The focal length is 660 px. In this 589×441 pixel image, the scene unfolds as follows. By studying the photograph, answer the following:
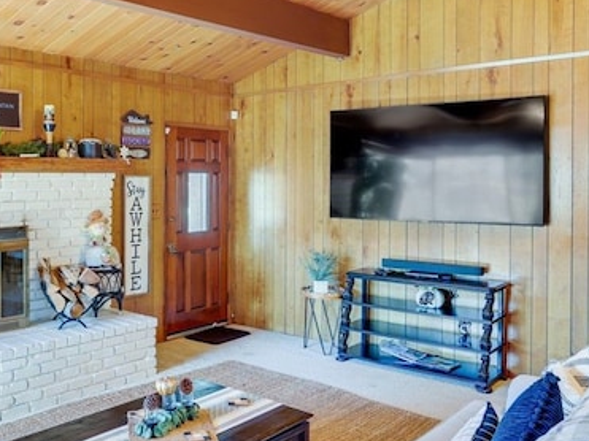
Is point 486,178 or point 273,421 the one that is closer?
point 273,421

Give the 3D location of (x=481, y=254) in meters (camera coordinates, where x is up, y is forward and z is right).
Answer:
(-0.27, 5.12, 1.43)

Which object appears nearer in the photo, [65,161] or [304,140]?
[65,161]

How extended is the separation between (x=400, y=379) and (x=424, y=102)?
2188 millimetres

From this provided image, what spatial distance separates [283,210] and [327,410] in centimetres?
249

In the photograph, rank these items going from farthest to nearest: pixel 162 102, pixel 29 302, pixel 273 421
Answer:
pixel 162 102 > pixel 29 302 > pixel 273 421

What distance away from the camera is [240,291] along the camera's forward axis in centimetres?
661

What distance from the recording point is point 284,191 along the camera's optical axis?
6256 mm

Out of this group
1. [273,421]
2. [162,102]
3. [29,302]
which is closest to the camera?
[273,421]

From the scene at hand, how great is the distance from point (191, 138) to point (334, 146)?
1372 millimetres

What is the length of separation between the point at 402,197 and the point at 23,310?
3031 mm

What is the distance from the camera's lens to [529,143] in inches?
190

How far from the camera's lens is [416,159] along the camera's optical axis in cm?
532

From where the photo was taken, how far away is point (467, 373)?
4947mm

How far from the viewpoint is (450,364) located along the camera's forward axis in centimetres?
508

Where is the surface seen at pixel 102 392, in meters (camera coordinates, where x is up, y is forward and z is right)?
(-1.19, 4.43, -1.33)

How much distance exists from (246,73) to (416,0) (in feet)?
5.84

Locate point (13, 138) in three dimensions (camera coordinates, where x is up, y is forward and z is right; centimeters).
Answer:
(59, 470, -205)

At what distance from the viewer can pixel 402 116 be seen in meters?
5.39

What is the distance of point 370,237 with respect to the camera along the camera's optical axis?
5.71 metres

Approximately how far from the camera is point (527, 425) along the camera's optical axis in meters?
1.69

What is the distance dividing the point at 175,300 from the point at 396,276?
2.12 meters

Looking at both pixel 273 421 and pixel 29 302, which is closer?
pixel 273 421
